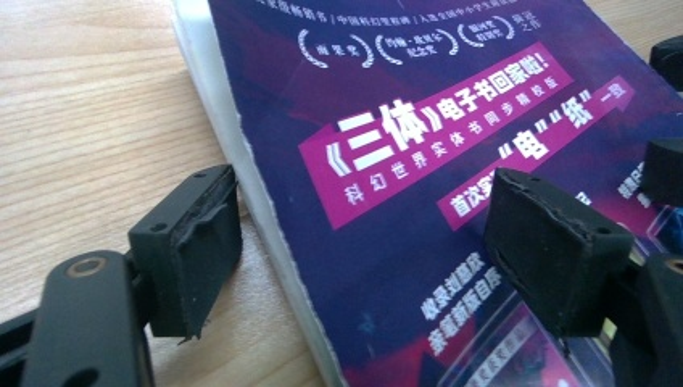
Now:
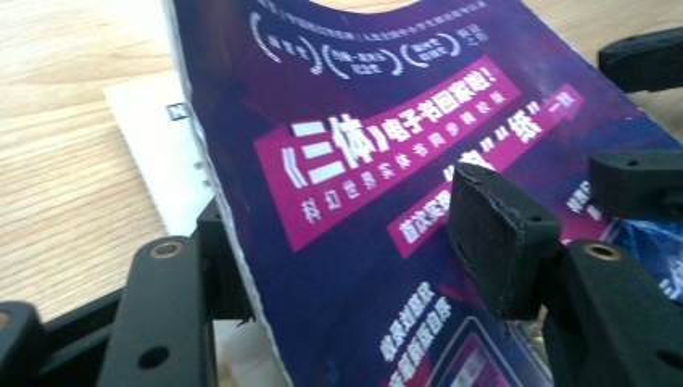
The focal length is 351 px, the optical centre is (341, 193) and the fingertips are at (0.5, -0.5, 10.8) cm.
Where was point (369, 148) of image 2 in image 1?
[421, 129]
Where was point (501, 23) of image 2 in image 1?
[555, 12]
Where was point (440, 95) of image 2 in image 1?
[496, 76]
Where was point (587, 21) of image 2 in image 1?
[635, 20]
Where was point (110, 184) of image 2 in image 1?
[172, 129]
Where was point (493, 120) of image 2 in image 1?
[547, 103]
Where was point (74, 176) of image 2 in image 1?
[136, 118]
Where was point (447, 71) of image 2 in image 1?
[502, 53]
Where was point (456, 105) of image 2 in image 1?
[511, 86]
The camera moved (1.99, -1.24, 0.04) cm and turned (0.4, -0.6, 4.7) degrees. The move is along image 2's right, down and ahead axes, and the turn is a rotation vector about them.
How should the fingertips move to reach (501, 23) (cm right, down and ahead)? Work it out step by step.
In image 1: (555, 12)
Lens distortion: small
Corrected for the turn = (555, 12) rotated by (-0.4, 0.6, -4.7) degrees = (544, -3)
Parallax in x = 544 − 501 = 43 px
Pixels from centre = 544 − 341 = 203 px
Depth = (focal length × move right − pixels from centre × move ahead) / parallax = (351 × 1.99 − 203 × 0.04) / 43 = (698.49 − 8.12) / 43 = 690.37 / 43 = 16.1 cm
Right of the camera = (x − centre x) × depth / focal length = (501 − 341) × 16.1 / 351 = 7.3 cm
Down from the camera = (y − centre y) × depth / focal length = (23 − 193) × 16.1 / 351 = -7.8 cm
From the fingertips = (right, down, depth) − fingertips = (7.3, -7.8, 16.1) − (0.5, -0.5, 10.8) = (6.8, -7.3, 5.3) cm
Between the fingers? no
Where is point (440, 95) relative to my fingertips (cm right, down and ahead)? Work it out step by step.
In image 1: (496, 76)
Lens distortion: small
Corrected for the turn = (496, 76) rotated by (-0.4, 0.6, -4.7) degrees = (490, 66)
Parallax in x = 490 − 440 = 50 px
Pixels from centre = 490 − 341 = 149 px
Depth = (focal length × move right − pixels from centre × move ahead) / parallax = (351 × 1.99 − 149 × 0.04) / 50 = (698.49 − 5.96) / 50 = 692.53 / 50 = 13.9 cm
Right of the camera = (x − centre x) × depth / focal length = (440 − 341) × 13.9 / 351 = 3.9 cm
Down from the camera = (y − centre y) × depth / focal length = (95 − 193) × 13.9 / 351 = -3.9 cm
From the fingertips = (right, down, depth) − fingertips = (3.9, -3.9, 13.9) − (0.5, -0.5, 10.8) = (3.4, -3.4, 3.1) cm
Between the fingers? no
